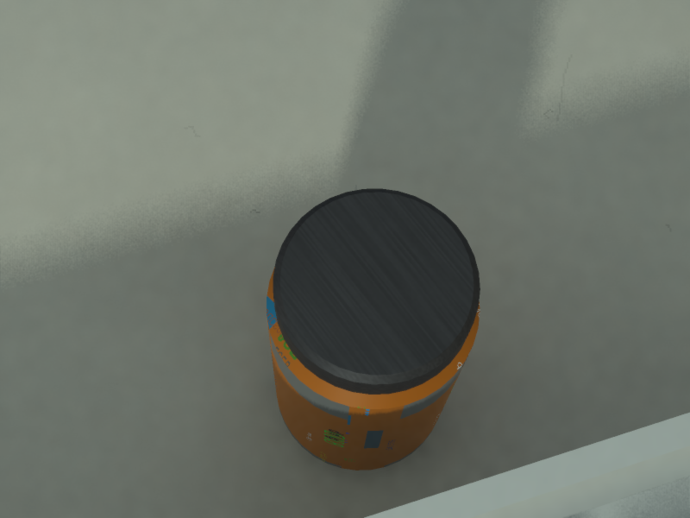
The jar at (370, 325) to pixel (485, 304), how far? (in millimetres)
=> 139 millimetres
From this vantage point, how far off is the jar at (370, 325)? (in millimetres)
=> 298 millimetres
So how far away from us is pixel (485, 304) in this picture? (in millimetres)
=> 429 millimetres
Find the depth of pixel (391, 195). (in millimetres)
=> 311 millimetres
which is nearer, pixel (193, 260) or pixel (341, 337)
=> Pixel (341, 337)
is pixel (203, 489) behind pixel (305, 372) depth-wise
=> Yes
